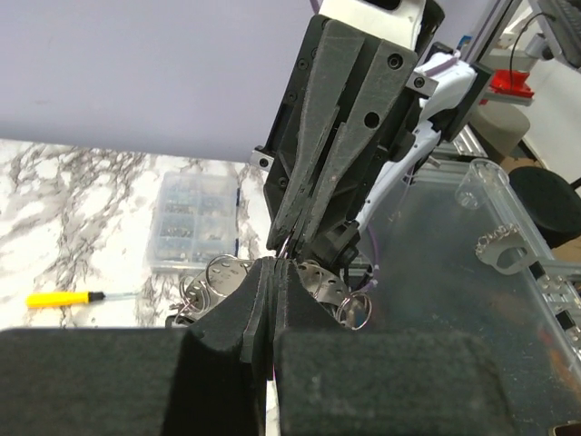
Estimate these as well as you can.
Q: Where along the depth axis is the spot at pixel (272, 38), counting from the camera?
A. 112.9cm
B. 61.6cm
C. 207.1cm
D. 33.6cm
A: B.
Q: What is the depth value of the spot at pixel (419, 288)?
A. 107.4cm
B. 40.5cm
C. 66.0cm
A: C.
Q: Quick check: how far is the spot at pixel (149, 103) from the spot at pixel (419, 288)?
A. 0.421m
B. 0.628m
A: B.
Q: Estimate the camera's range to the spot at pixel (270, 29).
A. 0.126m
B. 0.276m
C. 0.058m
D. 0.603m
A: D.
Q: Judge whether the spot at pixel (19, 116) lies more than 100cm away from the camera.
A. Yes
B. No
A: B.
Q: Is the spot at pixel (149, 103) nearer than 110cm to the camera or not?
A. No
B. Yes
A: B.
